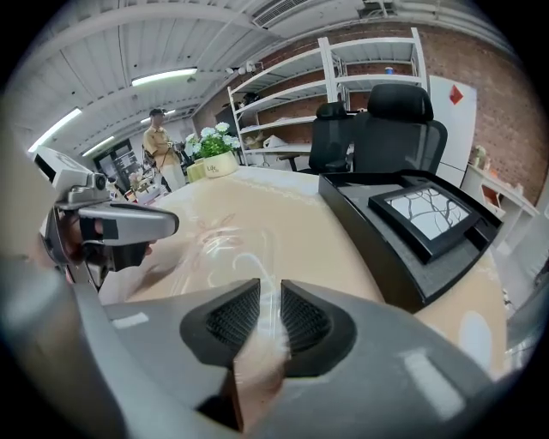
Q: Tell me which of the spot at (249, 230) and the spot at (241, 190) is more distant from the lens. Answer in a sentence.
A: Looking at the spot at (249, 230) and the spot at (241, 190), the one further back is the spot at (241, 190).
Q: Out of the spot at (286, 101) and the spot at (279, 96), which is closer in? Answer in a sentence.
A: In the comparison between the spot at (286, 101) and the spot at (279, 96), the closer to the camera is the spot at (279, 96).
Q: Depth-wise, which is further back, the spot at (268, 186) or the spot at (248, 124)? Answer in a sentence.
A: From the camera's viewpoint, the farther of the spot at (268, 186) and the spot at (248, 124) is the spot at (248, 124).
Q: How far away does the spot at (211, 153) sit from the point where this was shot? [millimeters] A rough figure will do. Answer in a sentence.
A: The distance between the lens and the spot at (211, 153) is 382 mm.
